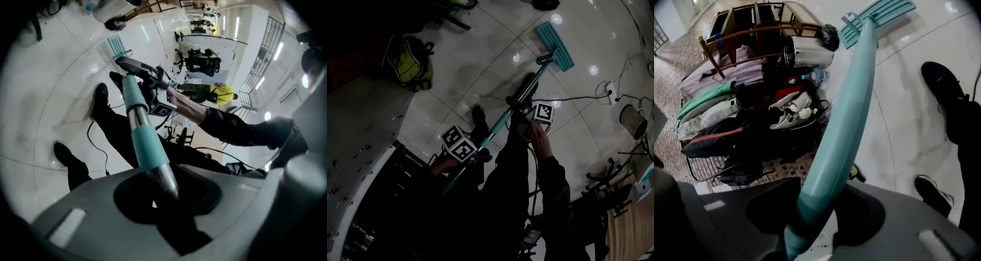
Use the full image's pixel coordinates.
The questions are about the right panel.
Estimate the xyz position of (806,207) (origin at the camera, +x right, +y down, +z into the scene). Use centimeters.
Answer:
(-0.9, 6.7, 6.2)

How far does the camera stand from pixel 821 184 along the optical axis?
69 mm

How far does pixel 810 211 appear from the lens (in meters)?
0.061

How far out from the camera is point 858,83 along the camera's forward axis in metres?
0.087

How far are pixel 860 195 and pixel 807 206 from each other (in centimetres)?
4.5

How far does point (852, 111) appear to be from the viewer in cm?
8.2

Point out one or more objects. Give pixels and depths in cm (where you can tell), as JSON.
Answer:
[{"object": "teal handle", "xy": [843, 121], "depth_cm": 8.1}, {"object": "wooden rack", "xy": [759, 25]}]

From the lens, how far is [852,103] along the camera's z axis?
83 mm

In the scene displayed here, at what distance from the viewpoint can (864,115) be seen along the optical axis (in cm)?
8.3

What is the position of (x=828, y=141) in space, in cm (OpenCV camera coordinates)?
(1.0, 1.0, 8.1)

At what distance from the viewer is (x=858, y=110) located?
81 mm

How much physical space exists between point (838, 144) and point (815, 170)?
32 millimetres

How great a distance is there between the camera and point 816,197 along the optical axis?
2.58 inches

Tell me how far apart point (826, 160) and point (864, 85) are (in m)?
0.087

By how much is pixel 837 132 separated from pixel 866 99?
4.7 cm
